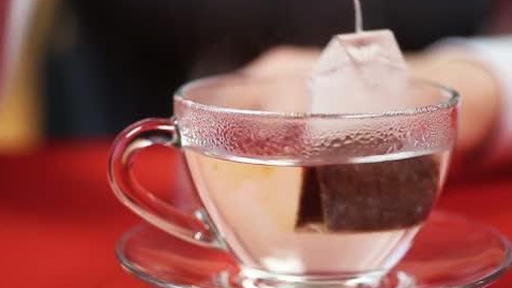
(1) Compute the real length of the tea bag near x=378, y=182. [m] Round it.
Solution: 0.07 metres.
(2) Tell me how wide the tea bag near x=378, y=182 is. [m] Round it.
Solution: 0.04 metres.
